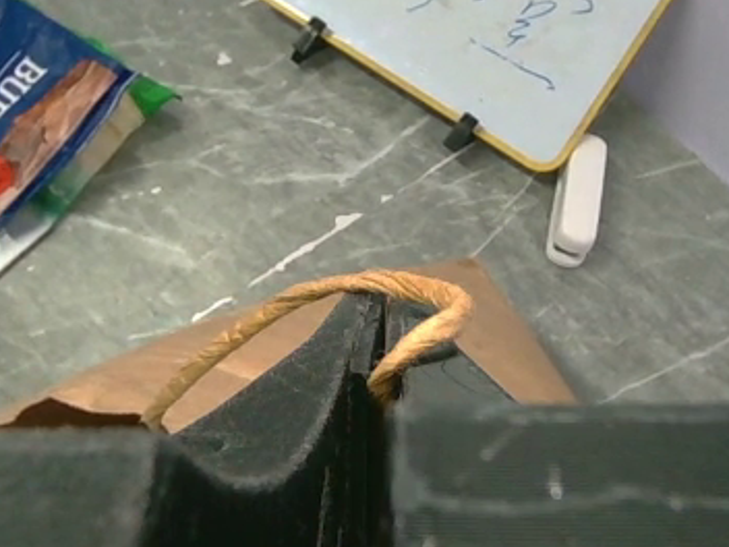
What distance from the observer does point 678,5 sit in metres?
0.614

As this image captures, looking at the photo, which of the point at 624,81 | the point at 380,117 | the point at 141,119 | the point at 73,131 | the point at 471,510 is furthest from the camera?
the point at 624,81

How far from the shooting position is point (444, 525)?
0.040 meters

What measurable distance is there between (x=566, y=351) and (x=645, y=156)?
0.659ft

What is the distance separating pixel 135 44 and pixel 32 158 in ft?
0.508

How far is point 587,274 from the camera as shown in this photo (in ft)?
1.959

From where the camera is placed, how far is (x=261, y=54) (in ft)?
2.173

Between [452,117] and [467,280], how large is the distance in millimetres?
136

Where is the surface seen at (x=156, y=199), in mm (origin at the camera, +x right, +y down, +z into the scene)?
(-146, -53, 583)

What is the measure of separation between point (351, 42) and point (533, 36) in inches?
5.68

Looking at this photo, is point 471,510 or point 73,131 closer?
point 471,510

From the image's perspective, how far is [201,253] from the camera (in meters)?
0.569

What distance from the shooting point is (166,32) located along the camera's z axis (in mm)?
661

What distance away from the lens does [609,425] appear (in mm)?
42

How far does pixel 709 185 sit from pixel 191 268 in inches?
16.44

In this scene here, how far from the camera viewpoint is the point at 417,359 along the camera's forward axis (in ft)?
0.349

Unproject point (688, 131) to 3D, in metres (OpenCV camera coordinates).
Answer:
(0.276, -0.120, 0.668)

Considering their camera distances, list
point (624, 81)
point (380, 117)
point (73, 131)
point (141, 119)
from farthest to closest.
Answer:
point (624, 81) > point (380, 117) > point (141, 119) > point (73, 131)

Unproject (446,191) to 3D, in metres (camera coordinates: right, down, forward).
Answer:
(0.063, -0.063, 0.618)

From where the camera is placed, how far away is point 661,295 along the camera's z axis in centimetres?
59.7

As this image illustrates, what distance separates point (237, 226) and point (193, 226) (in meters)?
0.030

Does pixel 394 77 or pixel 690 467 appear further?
pixel 394 77

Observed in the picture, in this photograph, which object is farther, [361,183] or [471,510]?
[361,183]
